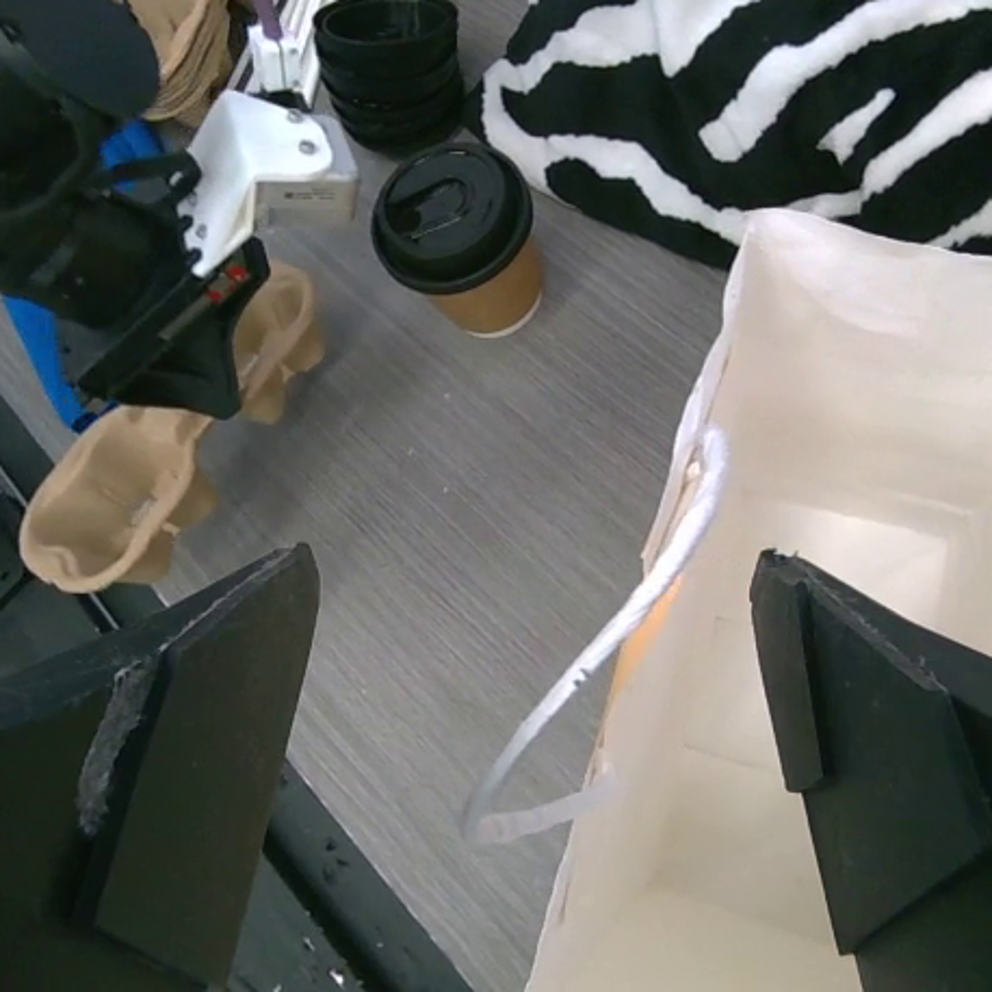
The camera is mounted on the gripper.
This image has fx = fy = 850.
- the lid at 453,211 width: 3 in
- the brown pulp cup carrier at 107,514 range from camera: 18 in
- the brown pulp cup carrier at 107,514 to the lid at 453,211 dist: 10 in
